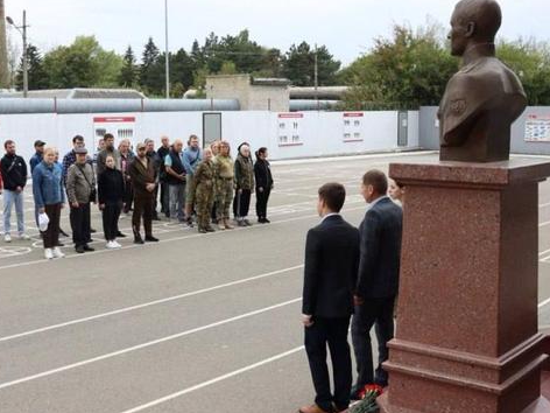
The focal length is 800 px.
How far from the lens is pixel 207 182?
16.9 meters

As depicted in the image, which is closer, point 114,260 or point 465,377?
point 465,377

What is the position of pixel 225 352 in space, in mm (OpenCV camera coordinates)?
(-516, 1523, 8320)

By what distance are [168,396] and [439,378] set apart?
2.78 metres

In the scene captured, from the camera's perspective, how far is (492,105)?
523 centimetres

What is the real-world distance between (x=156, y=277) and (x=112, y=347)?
3764 millimetres

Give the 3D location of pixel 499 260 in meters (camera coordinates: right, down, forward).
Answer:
(1.38, 0.33, 4.99)

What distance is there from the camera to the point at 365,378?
6.63 meters

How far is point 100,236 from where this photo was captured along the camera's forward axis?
653 inches

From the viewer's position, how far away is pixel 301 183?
27.4 m

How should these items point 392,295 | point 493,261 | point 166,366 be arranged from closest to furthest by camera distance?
1. point 493,261
2. point 392,295
3. point 166,366

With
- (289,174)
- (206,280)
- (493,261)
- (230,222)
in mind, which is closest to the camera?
(493,261)

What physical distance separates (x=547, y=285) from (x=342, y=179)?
56.2ft

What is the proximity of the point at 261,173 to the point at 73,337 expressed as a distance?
9.58m

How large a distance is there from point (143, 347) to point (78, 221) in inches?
254

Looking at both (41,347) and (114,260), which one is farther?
(114,260)

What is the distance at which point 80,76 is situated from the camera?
7931cm

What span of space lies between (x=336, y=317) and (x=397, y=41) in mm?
46401

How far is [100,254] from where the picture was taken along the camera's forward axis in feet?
47.0

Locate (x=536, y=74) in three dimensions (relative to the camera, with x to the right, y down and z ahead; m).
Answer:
(15.69, -7.94, 48.96)

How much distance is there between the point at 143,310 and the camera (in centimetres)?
1011

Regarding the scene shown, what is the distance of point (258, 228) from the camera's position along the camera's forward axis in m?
17.7

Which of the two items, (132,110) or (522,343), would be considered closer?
(522,343)
